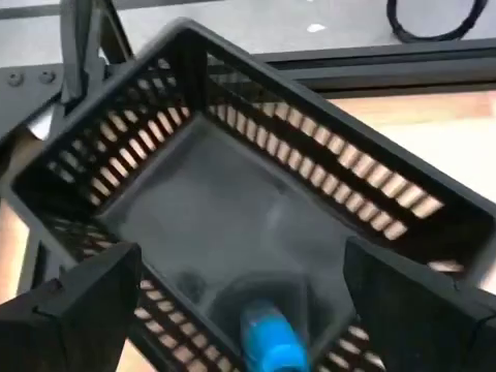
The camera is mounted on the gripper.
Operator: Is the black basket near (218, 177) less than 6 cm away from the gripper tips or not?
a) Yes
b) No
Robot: b)
